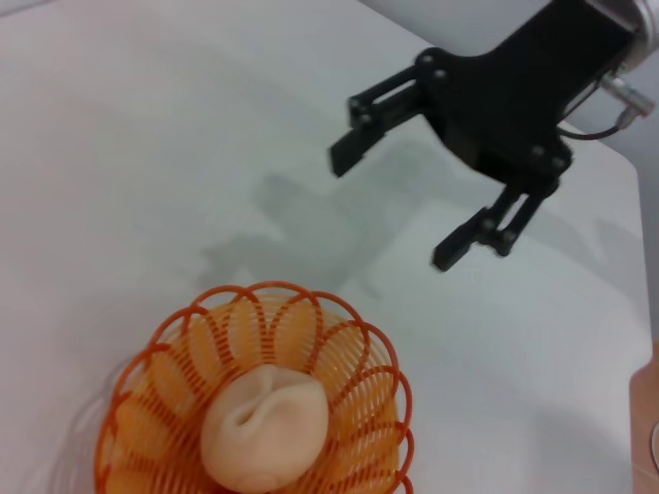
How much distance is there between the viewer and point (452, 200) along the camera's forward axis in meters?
0.573

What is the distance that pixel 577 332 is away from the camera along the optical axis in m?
0.503

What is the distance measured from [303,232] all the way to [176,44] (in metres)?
0.236

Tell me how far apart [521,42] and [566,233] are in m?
0.347

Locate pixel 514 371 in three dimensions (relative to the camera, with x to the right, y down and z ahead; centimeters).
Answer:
(13.4, 8.5, 44.2)

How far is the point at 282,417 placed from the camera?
277mm

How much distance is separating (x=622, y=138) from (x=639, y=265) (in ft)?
0.822

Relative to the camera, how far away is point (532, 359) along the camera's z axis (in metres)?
0.458

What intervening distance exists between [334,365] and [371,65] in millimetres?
460

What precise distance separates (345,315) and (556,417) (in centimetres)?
15.9

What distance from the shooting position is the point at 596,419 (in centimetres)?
44.1

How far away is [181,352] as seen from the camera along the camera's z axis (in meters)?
0.294

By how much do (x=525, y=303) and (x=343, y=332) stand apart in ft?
0.711

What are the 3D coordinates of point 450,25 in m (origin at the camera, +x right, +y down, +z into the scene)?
(0.170, -0.300, 0.842)

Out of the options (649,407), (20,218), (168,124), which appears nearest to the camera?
(20,218)

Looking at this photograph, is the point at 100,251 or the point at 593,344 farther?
the point at 593,344

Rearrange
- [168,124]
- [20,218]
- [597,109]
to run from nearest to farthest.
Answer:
[20,218] < [168,124] < [597,109]

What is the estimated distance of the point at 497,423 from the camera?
401 millimetres

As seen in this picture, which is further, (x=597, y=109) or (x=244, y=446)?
(x=597, y=109)

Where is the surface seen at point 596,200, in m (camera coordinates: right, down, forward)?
(0.300, -0.054, 0.692)

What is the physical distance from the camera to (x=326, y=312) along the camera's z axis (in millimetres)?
352

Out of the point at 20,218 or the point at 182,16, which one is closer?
the point at 20,218

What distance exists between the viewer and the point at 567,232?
0.615 m
